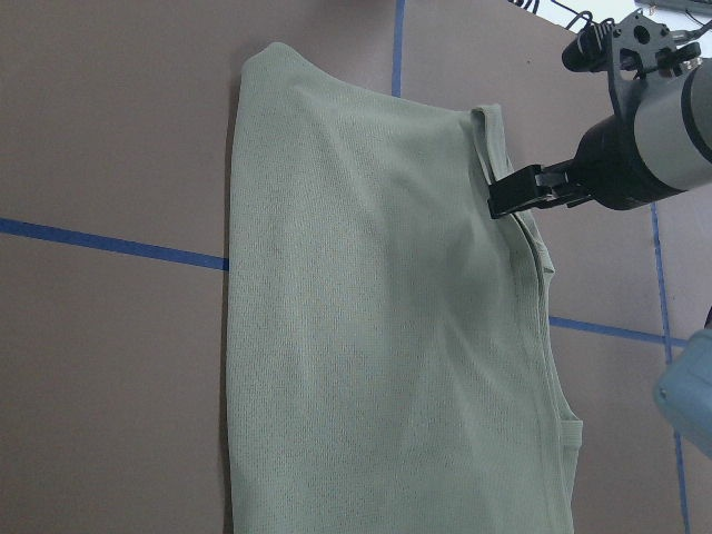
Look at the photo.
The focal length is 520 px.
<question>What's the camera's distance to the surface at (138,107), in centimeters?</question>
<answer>It's roughly 41.0 centimeters from the lens.</answer>
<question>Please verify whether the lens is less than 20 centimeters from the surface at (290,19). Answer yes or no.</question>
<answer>No</answer>
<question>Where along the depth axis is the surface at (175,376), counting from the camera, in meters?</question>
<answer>0.377 meters.</answer>
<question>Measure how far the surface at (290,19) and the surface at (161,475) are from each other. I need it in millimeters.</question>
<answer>approx 413 millimeters</answer>
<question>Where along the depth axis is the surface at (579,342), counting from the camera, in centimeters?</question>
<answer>About 56.6 centimeters.</answer>
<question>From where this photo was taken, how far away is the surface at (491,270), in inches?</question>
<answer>Estimated at 21.0 inches.</answer>
